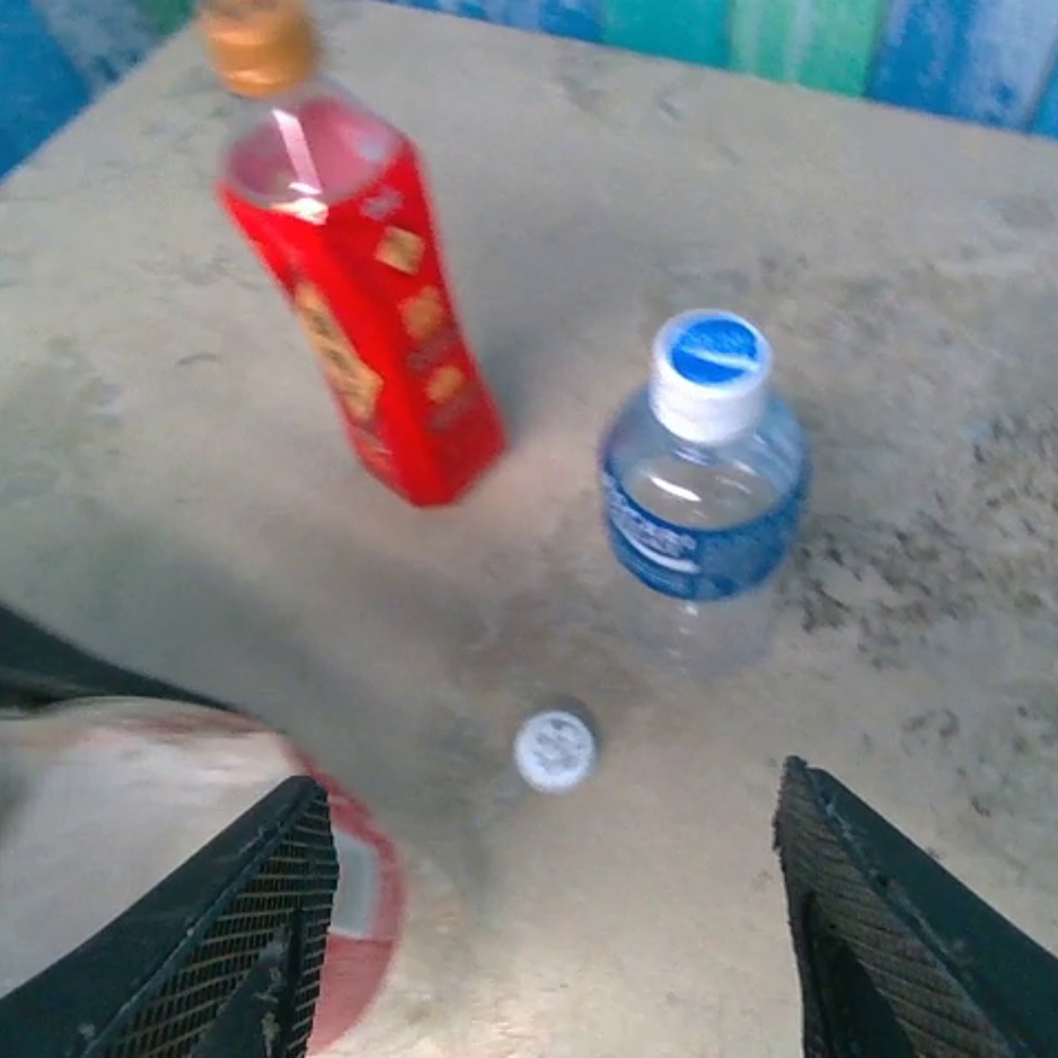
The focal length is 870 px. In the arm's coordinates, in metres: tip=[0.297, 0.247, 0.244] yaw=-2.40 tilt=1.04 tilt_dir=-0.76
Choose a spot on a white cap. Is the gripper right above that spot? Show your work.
White cap: at (710, 373)
Where the gripper would land: (651, 980)
Offset right in the picture ≈ 0.031 m
Offset up in the picture ≈ 0.130 m
Picture right, in the arm's axes = (cos(yaw), sin(yaw)) = (cos(-2.40), sin(-2.40)) = (-0.737, -0.675)
Picture up, in the arm's axes = (-sin(yaw), cos(yaw)) = (0.675, -0.737)
Move = offset right · picture right + offset up · picture up = 0.031 · (-0.737, -0.675) + 0.130 · (0.675, -0.737) = (0.065, -0.117) m
Target = tip + move = (0.297, 0.247) + (0.065, -0.117) = (0.362, 0.130) m
Distance to move = √(0.065² + (-0.117)²) = 0.134 m
Lined up (within 0.02 m)? 0.134 ≥ 0.02, so no
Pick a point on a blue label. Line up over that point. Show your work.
Blue label: at (686, 563)
Where the gripper would land: (651, 980)
Offset right in the picture ≈ 0.023 m
Offset up in the picture ≈ 0.108 m
Picture right, in the arm's axes = (cos(yaw), sin(yaw)) = (cos(-2.40), sin(-2.40)) = (-0.737, -0.675)
Picture up, in the arm's axes = (-sin(yaw), cos(yaw)) = (0.675, -0.737)
Move = offset right · picture right + offset up · picture up = 0.023 · (-0.737, -0.675) + 0.108 · (0.675, -0.737) = (0.056, -0.095) m
Target = tip + move = (0.297, 0.247) + (0.056, -0.095) = (0.353, 0.152) m
Distance to move = √(0.056² + (-0.095)²) = 0.110 m
Lined up already (within 0.02 m)? 0.110 ≥ 0.02, so no
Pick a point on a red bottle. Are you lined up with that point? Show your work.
Red bottle: at (318, 177)
Where the gripper would land: (651, 980)
Offset right in the picture ≈ -0.080 m
Offset up in the picture ≈ 0.206 m
Picture right, in the arm's axes = (cos(yaw), sin(yaw)) = (cos(-2.40), sin(-2.40)) = (-0.737, -0.675)
Picture up, in the arm's axes = (-sin(yaw), cos(yaw)) = (0.675, -0.737)
Move = offset right · picture right + offset up · picture up = -0.080 · (-0.737, -0.675) + 0.206 · (0.675, -0.737) = (0.198, -0.098) m
Target = tip + move = (0.297, 0.247) + (0.198, -0.098) = (0.495, 0.149) m
Distance to move = √(0.198² + (-0.098)²) = 0.221 m
Lined up (within 0.02 m)? 0.221 ≥ 0.02, so no
